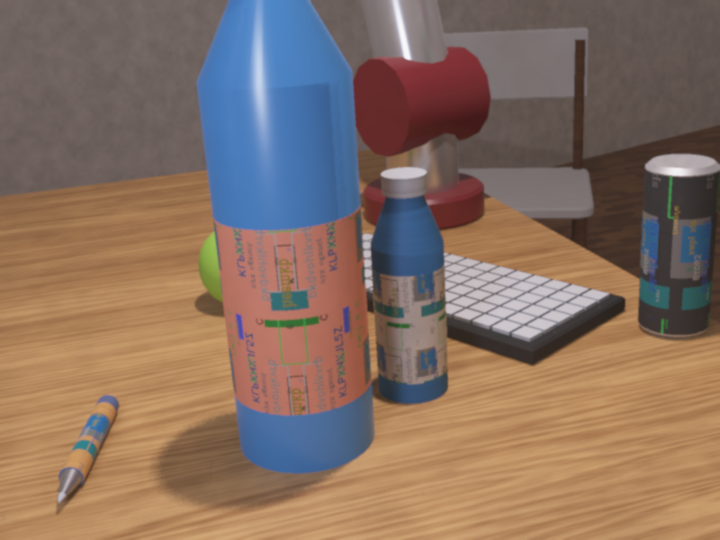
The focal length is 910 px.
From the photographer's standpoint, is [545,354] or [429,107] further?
[429,107]

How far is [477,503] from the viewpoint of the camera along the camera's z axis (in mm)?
512

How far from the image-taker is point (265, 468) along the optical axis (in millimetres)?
559

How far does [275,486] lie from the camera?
0.541 m

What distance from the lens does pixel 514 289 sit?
0.772 metres

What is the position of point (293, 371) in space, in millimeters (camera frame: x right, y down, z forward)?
(-38, 59, 529)

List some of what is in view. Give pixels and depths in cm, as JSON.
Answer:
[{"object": "marker", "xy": [87, 445], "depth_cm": 57.2}, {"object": "can", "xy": [678, 245], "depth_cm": 66.8}, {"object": "bottle", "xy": [409, 292], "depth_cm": 59.8}]

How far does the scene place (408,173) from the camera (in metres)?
0.595

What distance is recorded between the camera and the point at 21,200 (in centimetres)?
122.7

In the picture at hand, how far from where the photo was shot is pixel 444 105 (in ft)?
3.146

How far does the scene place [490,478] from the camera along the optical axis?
535mm

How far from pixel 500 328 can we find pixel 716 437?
0.183 meters

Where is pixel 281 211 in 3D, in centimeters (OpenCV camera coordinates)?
(-4.3, -3.2, 49.6)

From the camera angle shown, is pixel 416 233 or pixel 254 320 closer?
pixel 254 320

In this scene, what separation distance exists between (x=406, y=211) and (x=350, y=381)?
0.119m

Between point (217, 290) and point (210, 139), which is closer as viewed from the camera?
point (210, 139)

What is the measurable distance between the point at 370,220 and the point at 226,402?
0.420 meters

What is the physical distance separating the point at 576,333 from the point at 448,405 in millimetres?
141
